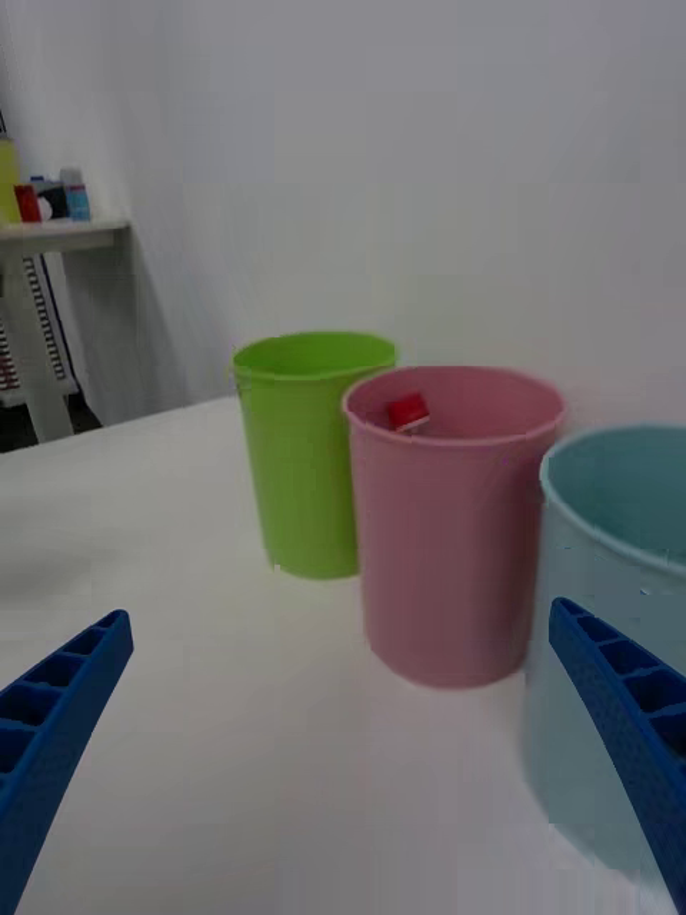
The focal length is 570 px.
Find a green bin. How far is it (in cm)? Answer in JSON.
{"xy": [306, 452], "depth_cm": 52.1}
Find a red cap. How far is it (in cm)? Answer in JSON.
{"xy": [409, 413], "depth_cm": 48.1}
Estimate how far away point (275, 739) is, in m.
0.42
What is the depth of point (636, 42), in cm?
38.4
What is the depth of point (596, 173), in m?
0.43
